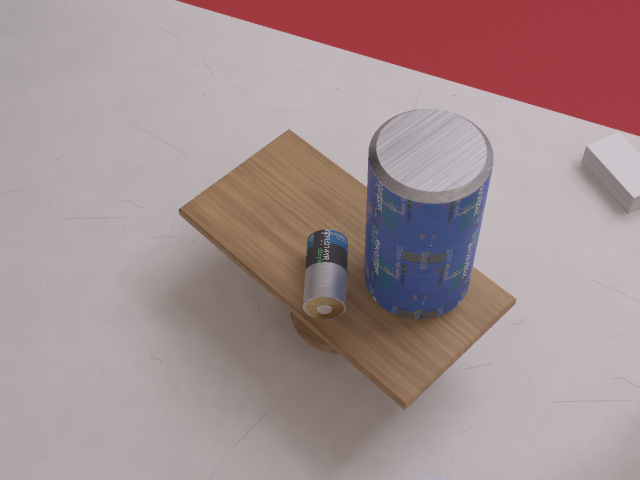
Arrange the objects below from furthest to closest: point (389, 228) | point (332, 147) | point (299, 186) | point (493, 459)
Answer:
1. point (332, 147)
2. point (299, 186)
3. point (493, 459)
4. point (389, 228)

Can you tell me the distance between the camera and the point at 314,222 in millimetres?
620

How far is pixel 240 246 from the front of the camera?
0.609 metres

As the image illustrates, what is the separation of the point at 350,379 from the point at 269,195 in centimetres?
13.5

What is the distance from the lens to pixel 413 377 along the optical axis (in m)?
0.551

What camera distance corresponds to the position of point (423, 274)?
530 millimetres

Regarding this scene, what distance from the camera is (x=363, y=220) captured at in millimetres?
620

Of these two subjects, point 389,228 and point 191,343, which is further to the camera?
point 191,343

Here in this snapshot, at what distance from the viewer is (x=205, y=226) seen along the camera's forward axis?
2.032 feet

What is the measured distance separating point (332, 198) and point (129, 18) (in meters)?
0.333

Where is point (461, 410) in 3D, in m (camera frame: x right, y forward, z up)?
(0.093, 0.617, -0.112)

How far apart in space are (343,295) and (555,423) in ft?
0.558

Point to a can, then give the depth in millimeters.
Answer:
[424, 211], 484 millimeters

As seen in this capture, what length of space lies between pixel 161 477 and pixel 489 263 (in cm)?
27.6

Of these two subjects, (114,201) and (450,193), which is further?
(114,201)

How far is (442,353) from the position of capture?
0.560 meters

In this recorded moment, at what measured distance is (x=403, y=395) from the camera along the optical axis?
54.4cm

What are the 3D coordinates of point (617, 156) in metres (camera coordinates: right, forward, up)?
(0.227, 0.718, 0.064)
